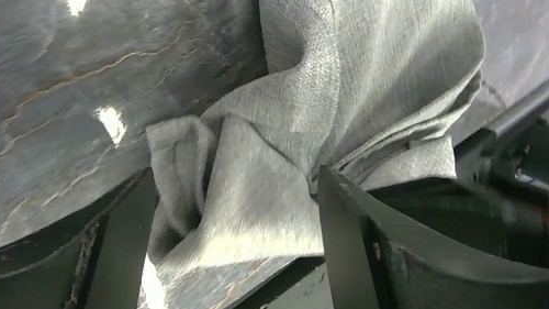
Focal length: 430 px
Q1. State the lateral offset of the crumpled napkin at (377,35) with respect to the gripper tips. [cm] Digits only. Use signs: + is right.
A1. +7.5

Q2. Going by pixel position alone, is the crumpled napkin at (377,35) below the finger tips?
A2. no

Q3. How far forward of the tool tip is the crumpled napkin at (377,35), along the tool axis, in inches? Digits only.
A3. 4.0

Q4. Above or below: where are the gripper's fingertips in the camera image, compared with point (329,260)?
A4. above

